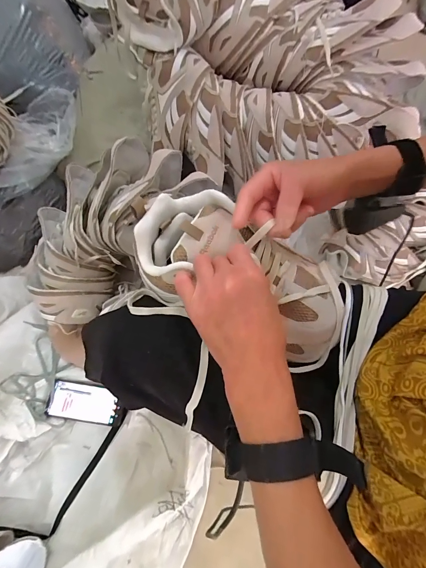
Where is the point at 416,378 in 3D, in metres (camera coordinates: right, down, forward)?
(0.204, 0.095, 0.284)

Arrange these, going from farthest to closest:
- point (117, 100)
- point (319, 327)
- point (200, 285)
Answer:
1. point (117, 100)
2. point (319, 327)
3. point (200, 285)

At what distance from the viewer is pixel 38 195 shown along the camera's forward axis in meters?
0.730

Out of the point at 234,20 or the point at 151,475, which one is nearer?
the point at 234,20

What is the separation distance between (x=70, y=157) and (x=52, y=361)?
0.534 m

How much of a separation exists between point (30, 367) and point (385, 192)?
0.735 meters

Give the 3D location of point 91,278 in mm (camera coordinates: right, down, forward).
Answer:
(-264, -13, 615)

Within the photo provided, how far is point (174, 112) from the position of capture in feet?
1.679

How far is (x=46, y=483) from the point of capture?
0.578 metres

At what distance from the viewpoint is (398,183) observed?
0.291 metres

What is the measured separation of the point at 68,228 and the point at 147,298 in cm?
37.0

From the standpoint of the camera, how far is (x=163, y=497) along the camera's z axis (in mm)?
532

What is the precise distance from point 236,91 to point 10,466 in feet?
2.811

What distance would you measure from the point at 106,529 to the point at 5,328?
1.530 feet

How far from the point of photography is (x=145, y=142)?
27.60 inches

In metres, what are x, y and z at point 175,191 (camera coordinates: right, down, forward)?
(-0.067, -0.164, 0.503)

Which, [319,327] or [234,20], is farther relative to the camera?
[234,20]

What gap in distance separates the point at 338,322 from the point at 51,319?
1.752 ft

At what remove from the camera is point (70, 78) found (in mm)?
851

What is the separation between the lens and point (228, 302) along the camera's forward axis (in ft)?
0.713

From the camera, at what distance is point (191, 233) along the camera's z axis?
291mm

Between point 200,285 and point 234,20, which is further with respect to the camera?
point 234,20

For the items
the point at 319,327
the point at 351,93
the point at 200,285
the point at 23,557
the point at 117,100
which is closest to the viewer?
the point at 200,285
